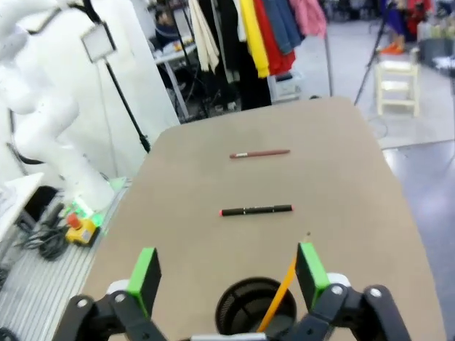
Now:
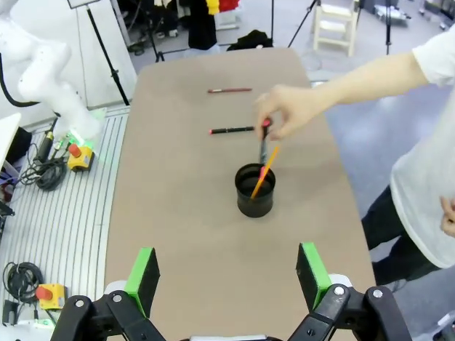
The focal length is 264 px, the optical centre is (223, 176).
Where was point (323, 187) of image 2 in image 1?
hidden
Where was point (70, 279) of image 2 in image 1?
out of view
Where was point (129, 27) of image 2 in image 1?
[186, 100]
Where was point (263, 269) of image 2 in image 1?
out of view
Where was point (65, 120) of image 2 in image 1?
[69, 185]
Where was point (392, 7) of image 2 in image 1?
[451, 57]
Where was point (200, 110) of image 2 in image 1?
[215, 182]
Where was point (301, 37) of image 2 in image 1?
[363, 102]
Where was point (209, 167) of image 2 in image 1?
[208, 268]
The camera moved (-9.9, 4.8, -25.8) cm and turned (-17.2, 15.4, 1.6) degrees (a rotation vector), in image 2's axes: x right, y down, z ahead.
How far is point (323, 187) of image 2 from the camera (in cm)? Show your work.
Same point in image 1: hidden, so can't triangulate
Estimated depth ≈ 60.8 cm
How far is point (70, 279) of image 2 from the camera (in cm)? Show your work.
Same point in image 1: out of view, so can't triangulate
Estimated depth ≈ 67.7 cm
